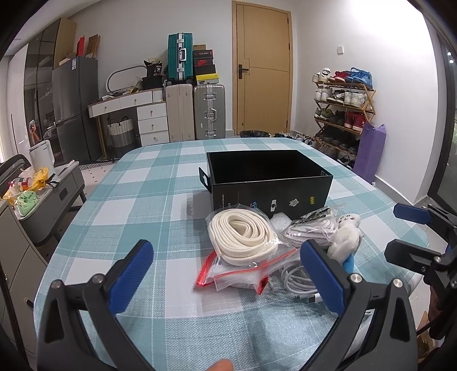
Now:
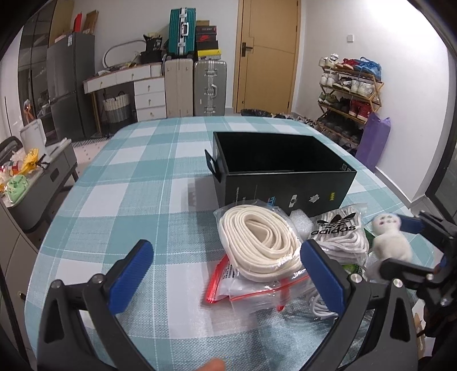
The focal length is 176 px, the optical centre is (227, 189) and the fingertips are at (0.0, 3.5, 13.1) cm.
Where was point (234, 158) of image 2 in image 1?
[222, 172]
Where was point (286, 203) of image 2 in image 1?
[267, 207]
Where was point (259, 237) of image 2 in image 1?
[240, 231]
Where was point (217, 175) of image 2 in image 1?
[209, 187]
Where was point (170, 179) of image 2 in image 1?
[172, 195]
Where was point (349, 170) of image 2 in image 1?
[325, 175]
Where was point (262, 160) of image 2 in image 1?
[248, 173]
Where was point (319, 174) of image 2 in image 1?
[296, 180]
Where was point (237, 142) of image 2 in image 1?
[224, 159]
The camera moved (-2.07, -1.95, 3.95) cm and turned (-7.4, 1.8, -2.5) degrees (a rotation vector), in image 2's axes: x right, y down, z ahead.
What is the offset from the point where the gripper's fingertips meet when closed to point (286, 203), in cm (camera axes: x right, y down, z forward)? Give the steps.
In image 1: (267, 207)
Lens distortion: too large to triangulate
Depth by eye ≈ 19.0 cm
Right of the camera ≈ 6.7 cm
Down from the camera ≈ 1.6 cm
Offset = (right, down, depth) - fingertips = (6.7, 1.6, 19.0) - (0.0, 3.5, 13.1) = (6.7, -1.9, 5.9) cm
Between the fingers? no
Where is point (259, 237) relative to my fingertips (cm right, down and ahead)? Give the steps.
In image 1: (240, 231)
Lens distortion: small
Without the rotation = (240, 231) rotated by (7.4, -1.8, 2.5) degrees = (233, 208)
Parallax in y = 208 - 237 = -29 px
Pixels from centre = 208 - 189 = 19 px
Depth = (focal length · move down - pixels from centre · move ahead) / parallax = (176 · (-1.95) - 19 · 3.95) / (-29) = (-343.2 - 75.05) / (-29) = -418.25 / (-29) = 14.4 cm
Right of the camera ≈ 2.8 cm
Down from the camera ≈ 4.1 cm
Offset = (right, down, depth) - fingertips = (2.8, 4.1, 14.4) - (0.0, 3.5, 13.1) = (2.8, 0.6, 1.3) cm
Between the fingers? maybe
